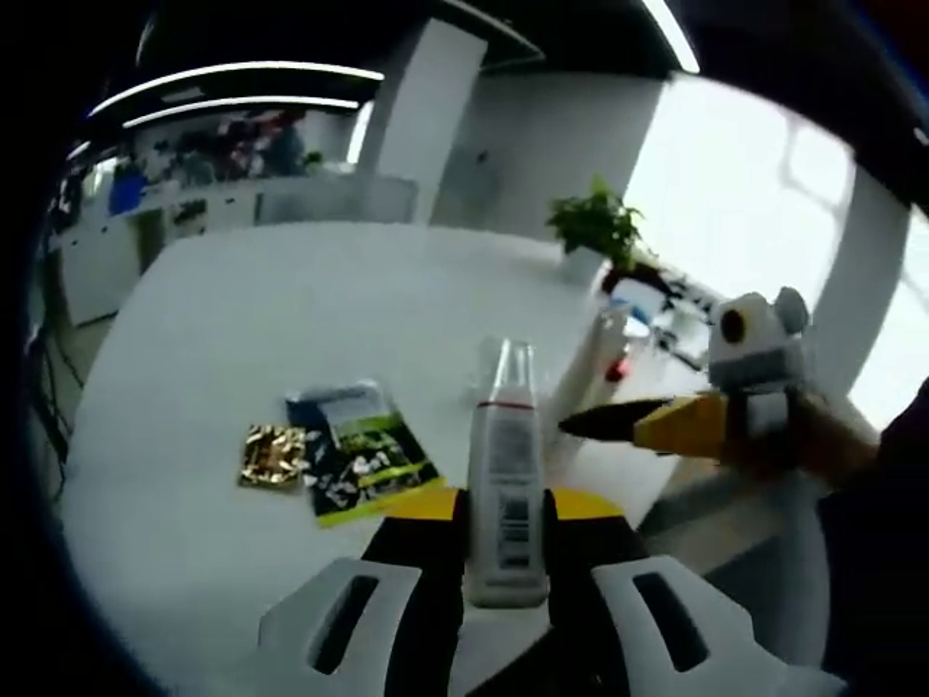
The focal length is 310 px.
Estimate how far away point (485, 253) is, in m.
1.01
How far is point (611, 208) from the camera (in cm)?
92.7
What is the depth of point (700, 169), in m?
1.60
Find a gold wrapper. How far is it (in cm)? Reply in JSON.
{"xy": [276, 450], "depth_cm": 21.6}
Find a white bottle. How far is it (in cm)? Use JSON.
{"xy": [504, 577], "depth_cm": 8.1}
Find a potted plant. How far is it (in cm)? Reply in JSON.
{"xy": [595, 225], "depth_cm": 92.7}
